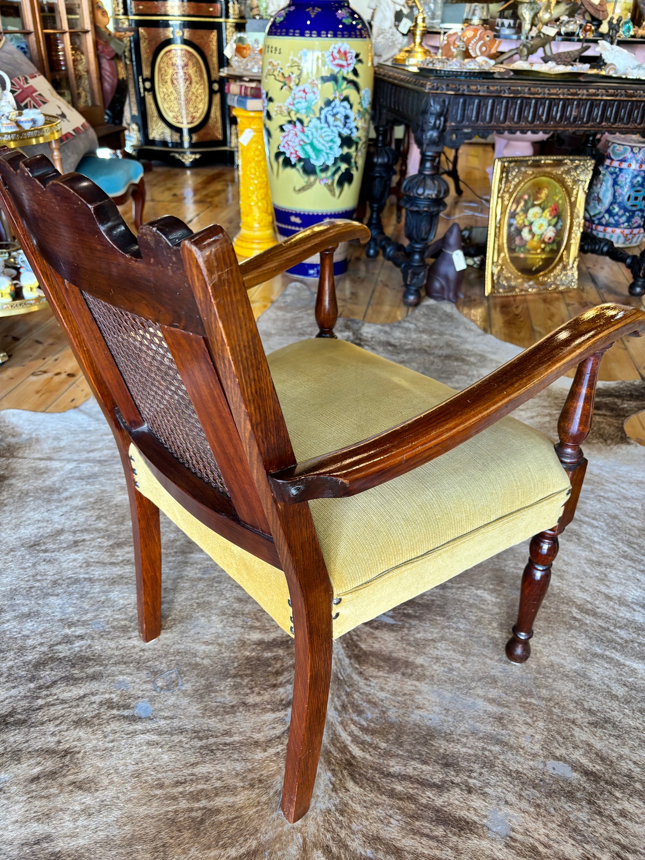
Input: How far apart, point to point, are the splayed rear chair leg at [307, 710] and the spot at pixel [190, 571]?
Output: Just about 0.51 metres.
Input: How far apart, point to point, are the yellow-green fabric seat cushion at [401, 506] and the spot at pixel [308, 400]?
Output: Just about 0.25 metres.
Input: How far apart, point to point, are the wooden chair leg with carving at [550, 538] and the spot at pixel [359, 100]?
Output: Just about 1.64 metres.
